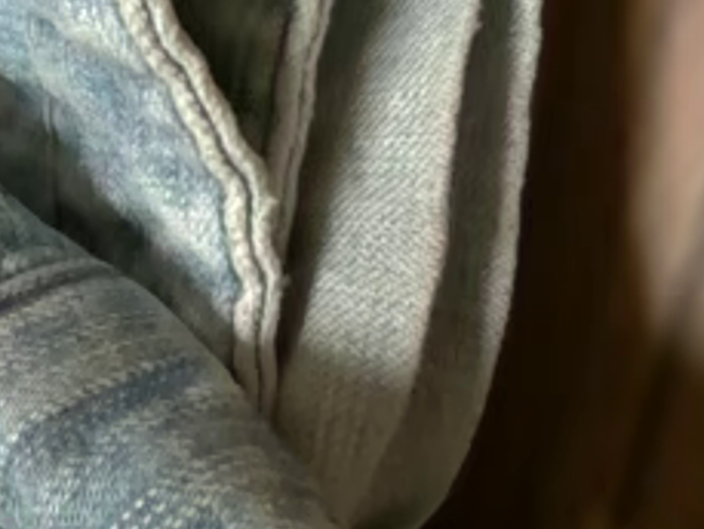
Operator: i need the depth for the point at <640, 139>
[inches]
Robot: 4.2 in.
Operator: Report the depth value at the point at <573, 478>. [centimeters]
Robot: 11.5 cm.
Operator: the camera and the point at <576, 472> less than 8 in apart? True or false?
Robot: True.
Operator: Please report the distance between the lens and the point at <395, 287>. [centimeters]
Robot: 10.4 cm.
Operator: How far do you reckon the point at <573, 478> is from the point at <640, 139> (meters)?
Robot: 0.038 m.
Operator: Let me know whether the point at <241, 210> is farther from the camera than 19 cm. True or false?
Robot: False.
